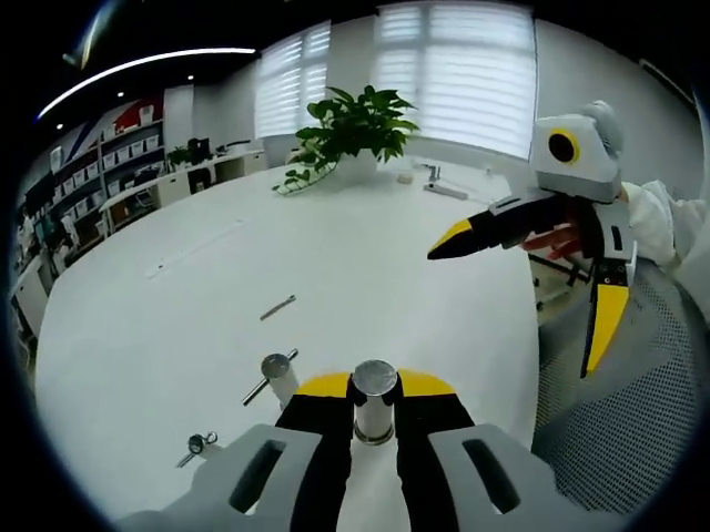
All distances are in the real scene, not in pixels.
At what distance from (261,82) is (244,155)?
5.561 ft

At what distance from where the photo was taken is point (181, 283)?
0.931ft

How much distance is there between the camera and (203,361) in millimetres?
183

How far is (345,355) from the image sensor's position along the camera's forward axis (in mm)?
213

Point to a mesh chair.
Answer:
(621, 378)

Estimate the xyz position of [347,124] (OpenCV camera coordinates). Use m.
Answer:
(-0.067, -0.437, 0.602)

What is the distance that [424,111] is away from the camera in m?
1.883

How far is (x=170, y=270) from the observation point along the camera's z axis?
0.308 m

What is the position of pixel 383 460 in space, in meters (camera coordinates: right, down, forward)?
(0.010, 0.138, 0.130)

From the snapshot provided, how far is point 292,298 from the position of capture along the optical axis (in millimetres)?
275

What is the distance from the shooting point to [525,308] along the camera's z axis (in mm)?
275

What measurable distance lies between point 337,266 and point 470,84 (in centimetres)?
232.4

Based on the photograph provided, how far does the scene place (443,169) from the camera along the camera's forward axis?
1284mm

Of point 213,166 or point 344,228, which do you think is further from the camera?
point 213,166

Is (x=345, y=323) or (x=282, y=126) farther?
(x=282, y=126)

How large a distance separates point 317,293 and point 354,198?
15.99 inches

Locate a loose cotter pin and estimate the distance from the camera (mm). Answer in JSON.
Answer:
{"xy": [279, 307], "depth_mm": 262}

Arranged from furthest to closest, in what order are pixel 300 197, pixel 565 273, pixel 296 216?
pixel 565 273, pixel 300 197, pixel 296 216

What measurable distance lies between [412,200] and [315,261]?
1.343ft
